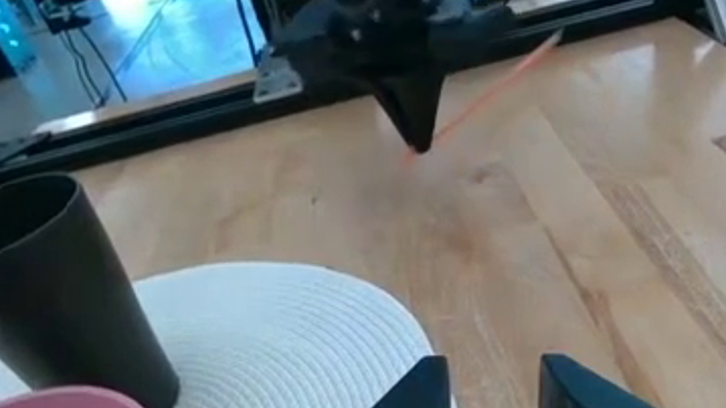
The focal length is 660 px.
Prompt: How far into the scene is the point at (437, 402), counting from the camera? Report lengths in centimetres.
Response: 8.4

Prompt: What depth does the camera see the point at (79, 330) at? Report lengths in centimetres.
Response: 32.0

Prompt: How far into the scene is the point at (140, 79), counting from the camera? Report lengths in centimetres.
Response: 345.1

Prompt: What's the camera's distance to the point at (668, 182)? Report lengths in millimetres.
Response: 438

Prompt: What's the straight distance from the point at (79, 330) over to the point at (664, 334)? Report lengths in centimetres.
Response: 29.2

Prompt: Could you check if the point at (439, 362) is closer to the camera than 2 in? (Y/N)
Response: N

